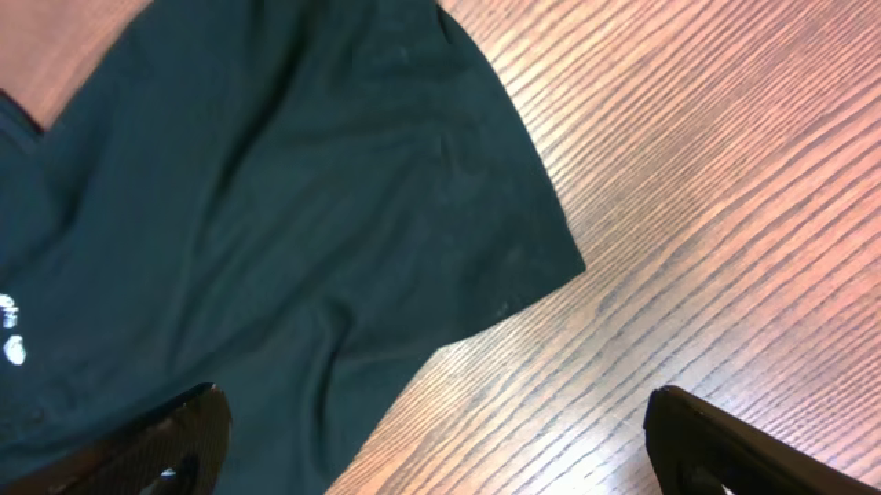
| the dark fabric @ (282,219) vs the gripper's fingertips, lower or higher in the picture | higher |
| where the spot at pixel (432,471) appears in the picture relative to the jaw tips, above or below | below |
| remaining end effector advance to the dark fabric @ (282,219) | 8.7in |
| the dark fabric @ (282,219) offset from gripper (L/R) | 4.3in left |
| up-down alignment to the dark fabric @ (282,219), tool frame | 1.7in down |
